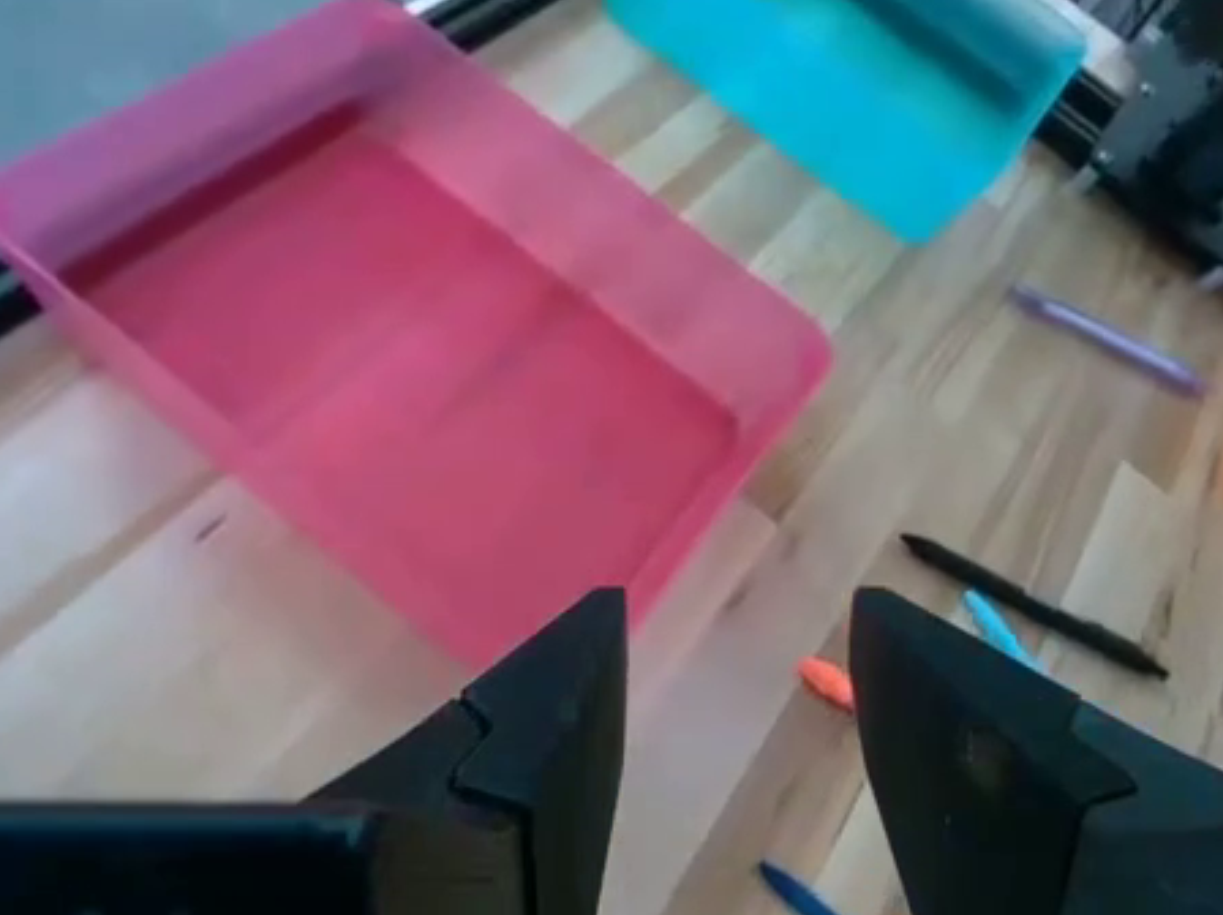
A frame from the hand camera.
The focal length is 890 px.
For the longest reach from an image edge to the orange eraser, should the arm enter from the right or left edge?
left
Which side of the orange eraser would you tap to send it away from the middle of the picture, left or right?
left
